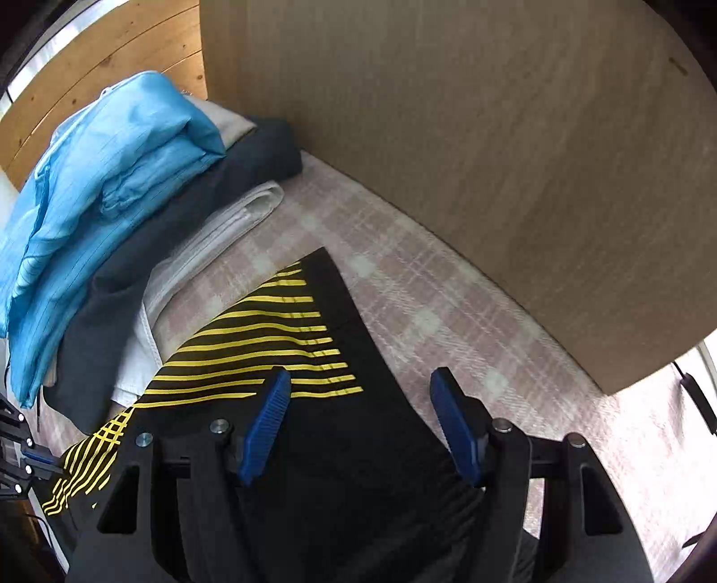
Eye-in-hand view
Operator: The tall tan wooden board @ (471, 157) is how far from the camera? I need it in cm. Use a full sentence.
Robot: The tall tan wooden board @ (471, 157) sits 13.9 cm from the camera.
Operator: The spot at (425, 428) is how far from the camera? I need it in cm. Use a full sentence.
Robot: The spot at (425, 428) sits 13.4 cm from the camera.
Operator: The pink plaid blanket @ (448, 314) is how far from the camera? I need it in cm. Use a full sentence.
Robot: The pink plaid blanket @ (448, 314) sits 16.3 cm from the camera.
Operator: The spot at (348, 277) is how far from the camera? I need it in cm. Use a full sentence.
Robot: The spot at (348, 277) sits 17.7 cm from the camera.
